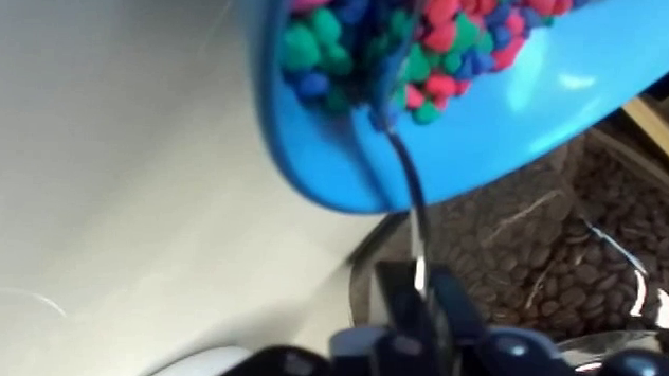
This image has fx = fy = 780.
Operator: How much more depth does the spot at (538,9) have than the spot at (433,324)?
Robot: 52 millimetres
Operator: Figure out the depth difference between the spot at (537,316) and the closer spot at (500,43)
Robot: 137 millimetres
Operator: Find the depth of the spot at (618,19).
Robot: 203 millimetres
